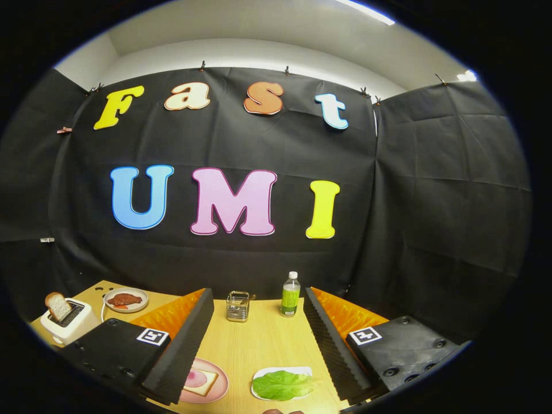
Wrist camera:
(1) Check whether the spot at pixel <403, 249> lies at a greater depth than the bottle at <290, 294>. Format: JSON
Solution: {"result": true}
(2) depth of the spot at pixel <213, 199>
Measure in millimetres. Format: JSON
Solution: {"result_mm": 739}
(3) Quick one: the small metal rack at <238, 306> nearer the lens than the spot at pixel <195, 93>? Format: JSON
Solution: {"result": true}
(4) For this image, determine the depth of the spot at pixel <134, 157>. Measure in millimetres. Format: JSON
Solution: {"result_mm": 659}
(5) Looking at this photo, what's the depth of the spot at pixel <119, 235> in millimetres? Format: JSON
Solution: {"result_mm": 633}
